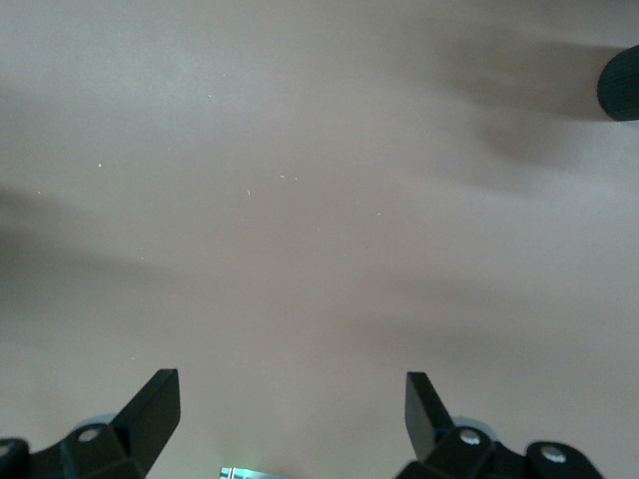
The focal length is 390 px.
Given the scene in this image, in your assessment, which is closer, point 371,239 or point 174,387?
point 174,387

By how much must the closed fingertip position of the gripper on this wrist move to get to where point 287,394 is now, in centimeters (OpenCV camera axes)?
(-4.7, 19.2, 46.8)

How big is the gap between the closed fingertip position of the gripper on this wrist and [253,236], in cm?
42.8

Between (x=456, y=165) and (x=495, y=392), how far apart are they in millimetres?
375

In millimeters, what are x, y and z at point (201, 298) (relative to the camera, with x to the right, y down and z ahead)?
(-187, 90, 598)

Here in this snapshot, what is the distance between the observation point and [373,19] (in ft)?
1.68

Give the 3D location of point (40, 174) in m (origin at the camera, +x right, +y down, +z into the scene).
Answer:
(-0.412, -0.098, 0.560)

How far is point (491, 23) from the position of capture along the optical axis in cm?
51.2

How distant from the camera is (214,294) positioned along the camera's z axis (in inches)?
23.50

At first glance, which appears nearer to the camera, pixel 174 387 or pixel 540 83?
pixel 174 387

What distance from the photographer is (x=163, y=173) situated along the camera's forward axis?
558mm

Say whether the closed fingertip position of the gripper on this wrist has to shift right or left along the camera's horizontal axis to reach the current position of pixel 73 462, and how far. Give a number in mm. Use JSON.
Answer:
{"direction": "left", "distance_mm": 51}

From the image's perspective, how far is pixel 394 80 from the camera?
0.53 meters

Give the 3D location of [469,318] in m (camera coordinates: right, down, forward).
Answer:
(0.230, 0.121, 0.600)

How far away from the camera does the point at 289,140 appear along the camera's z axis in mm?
547

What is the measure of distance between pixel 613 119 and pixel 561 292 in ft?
0.85

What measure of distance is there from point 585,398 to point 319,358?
1.452 feet

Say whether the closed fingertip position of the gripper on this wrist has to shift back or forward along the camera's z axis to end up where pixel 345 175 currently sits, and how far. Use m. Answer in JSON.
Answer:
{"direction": "forward", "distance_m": 0.393}

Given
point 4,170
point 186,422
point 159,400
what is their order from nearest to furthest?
point 159,400 → point 4,170 → point 186,422

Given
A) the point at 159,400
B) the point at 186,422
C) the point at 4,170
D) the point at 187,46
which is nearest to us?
the point at 159,400

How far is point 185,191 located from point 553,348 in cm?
62.0

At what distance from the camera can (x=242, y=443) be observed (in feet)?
2.14

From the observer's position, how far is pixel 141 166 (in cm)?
55.6

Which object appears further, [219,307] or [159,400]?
[219,307]

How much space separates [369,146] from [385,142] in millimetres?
23

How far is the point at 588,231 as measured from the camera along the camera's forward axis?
22.41 inches

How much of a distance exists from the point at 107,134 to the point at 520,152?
0.59 meters
